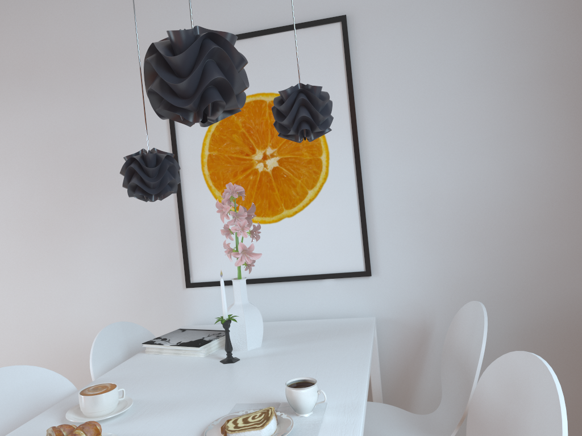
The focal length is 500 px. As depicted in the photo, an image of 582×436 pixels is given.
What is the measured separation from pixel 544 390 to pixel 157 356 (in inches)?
47.4

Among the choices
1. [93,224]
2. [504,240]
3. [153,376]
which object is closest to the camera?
[153,376]

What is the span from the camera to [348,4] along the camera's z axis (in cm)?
202

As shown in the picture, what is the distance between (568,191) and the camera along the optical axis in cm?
187

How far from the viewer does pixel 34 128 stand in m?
2.36

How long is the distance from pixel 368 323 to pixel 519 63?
1.13 metres

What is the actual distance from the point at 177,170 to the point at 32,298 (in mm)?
1360

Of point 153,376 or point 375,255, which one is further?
point 375,255

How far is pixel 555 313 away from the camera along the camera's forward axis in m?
1.89

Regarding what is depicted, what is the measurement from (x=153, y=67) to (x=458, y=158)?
120cm

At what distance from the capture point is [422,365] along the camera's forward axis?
200 centimetres

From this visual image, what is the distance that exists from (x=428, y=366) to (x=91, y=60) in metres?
1.97

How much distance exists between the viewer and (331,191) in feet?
6.73

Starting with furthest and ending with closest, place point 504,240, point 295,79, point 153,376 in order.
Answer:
point 295,79 → point 504,240 → point 153,376

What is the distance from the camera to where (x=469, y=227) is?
195 cm

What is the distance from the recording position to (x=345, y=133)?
6.67 feet

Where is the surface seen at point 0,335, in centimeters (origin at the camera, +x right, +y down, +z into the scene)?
(-133, 60, 244)

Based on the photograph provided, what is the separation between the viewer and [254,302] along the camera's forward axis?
2150 millimetres

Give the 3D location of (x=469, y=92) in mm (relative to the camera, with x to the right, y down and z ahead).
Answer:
(742, -462, 1935)

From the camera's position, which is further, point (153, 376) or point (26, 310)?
point (26, 310)

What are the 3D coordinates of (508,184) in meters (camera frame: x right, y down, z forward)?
(0.88, -0.11, 1.91)

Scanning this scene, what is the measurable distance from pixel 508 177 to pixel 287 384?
1256 millimetres
